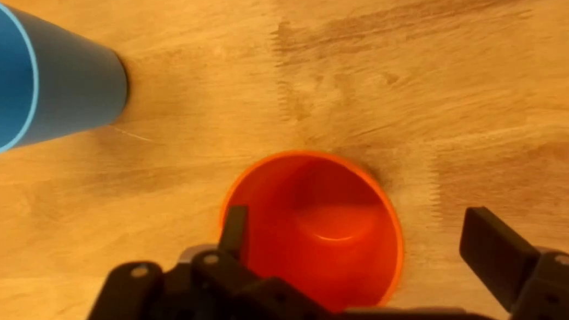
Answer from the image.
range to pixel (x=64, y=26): 11 in
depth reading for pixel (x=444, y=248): 9 in
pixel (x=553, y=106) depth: 8 in
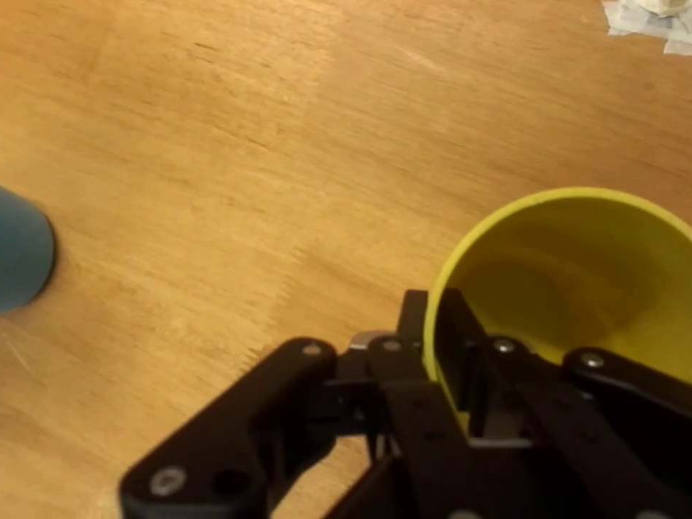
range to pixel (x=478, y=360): 5 in
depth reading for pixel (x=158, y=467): 3 in
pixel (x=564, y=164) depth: 9 in
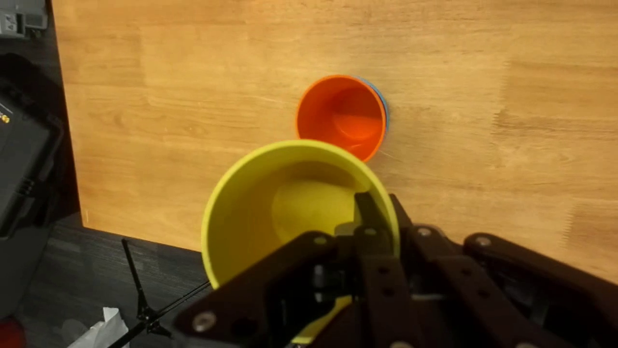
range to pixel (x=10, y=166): 47 in
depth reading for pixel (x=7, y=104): 46 in
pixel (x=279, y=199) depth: 8 in
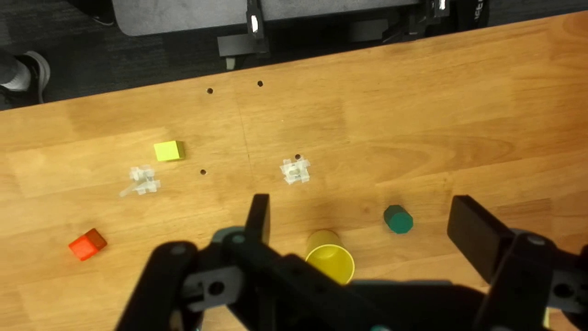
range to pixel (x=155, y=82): 49 in
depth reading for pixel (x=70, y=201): 22 in
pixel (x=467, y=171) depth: 22 in
